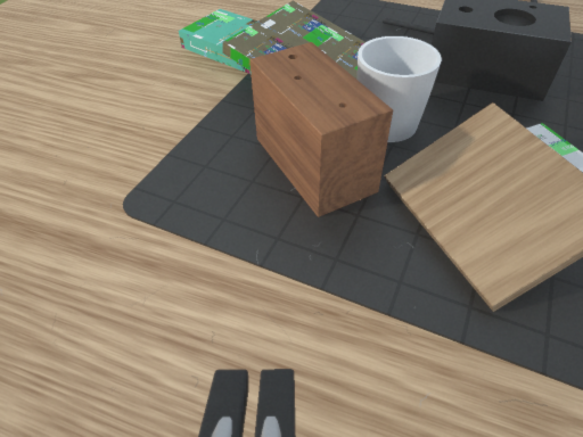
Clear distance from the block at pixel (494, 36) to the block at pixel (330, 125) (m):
0.115m
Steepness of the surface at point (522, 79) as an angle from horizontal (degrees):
90 degrees
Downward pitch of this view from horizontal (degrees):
48 degrees
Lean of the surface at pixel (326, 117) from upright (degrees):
90 degrees
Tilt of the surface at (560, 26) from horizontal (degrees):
0 degrees
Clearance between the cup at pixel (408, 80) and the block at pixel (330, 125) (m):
0.022m
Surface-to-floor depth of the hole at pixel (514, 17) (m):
0.005m
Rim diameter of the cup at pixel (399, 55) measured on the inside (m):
0.051m
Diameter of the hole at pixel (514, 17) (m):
0.032m
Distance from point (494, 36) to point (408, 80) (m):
0.110m
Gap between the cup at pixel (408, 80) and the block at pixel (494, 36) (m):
0.046m
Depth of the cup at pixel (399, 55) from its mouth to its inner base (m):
0.053m
